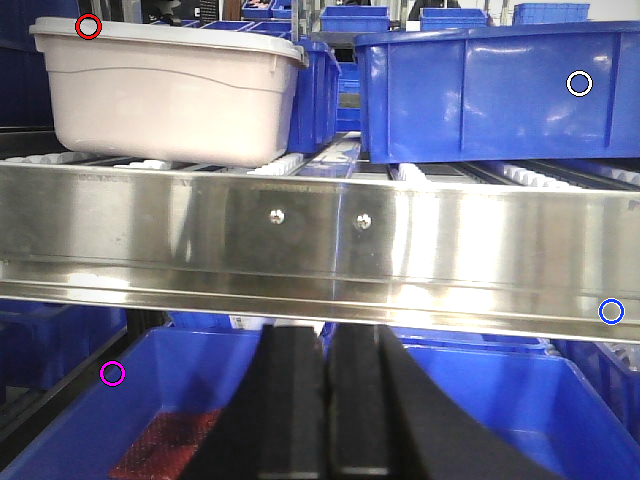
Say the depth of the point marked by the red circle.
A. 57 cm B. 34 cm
A
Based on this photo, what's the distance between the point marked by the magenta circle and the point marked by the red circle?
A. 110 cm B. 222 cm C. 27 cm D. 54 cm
D
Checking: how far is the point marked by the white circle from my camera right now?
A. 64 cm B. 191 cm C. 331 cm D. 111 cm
A
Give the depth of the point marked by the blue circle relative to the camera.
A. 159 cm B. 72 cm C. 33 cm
C
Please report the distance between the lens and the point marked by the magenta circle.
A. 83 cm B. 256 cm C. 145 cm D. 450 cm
A
